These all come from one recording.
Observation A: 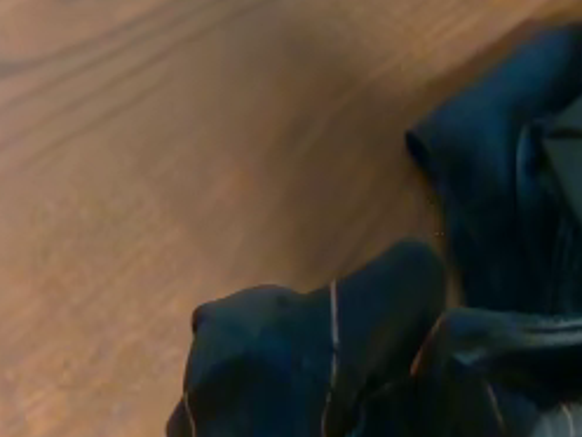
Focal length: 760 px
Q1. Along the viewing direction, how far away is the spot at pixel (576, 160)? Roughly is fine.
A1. 327 mm.

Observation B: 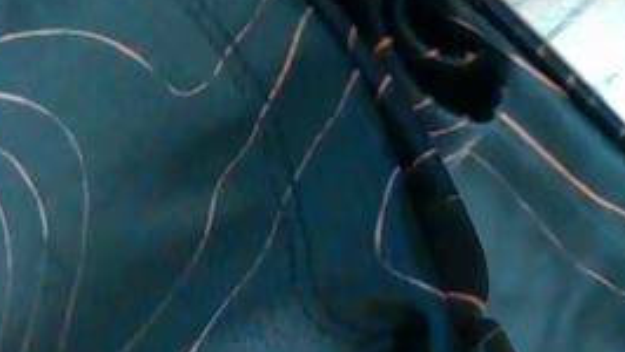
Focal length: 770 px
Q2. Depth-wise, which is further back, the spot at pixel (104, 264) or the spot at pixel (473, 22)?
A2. The spot at pixel (104, 264).

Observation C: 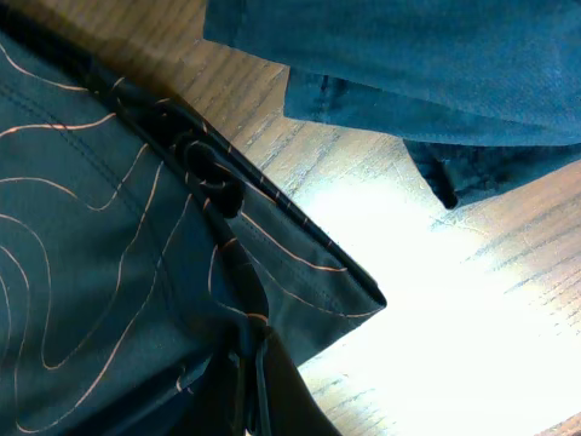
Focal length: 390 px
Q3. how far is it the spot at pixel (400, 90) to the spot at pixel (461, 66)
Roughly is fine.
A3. 16 mm.

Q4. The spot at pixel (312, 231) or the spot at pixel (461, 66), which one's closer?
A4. The spot at pixel (461, 66).

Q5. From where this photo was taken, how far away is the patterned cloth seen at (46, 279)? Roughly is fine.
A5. 165 mm.

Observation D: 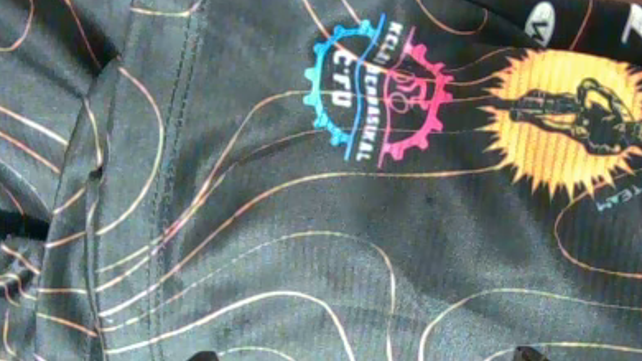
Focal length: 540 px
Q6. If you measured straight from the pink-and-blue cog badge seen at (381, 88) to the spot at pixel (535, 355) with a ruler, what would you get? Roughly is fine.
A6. 79 mm.

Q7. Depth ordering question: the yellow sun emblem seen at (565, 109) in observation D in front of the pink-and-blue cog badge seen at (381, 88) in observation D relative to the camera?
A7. Yes.

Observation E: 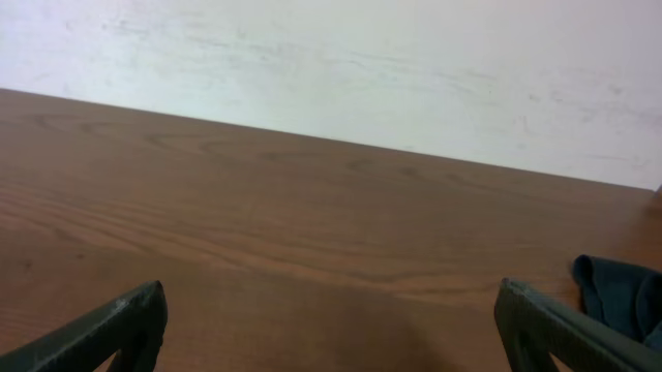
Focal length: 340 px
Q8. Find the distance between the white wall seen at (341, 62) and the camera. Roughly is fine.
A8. 543 mm.

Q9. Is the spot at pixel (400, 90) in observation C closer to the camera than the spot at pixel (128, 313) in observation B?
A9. Yes.

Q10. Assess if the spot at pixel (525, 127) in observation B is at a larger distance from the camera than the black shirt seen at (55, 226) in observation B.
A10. No.

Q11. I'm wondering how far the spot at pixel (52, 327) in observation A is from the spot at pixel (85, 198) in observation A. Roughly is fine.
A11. 69 mm.

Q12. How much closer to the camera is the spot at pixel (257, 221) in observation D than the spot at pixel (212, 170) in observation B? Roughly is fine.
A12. 27 mm.

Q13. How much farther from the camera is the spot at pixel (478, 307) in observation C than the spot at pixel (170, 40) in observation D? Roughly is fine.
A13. 46 mm.

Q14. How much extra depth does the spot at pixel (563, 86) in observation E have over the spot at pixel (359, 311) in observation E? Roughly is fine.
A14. 230 mm.

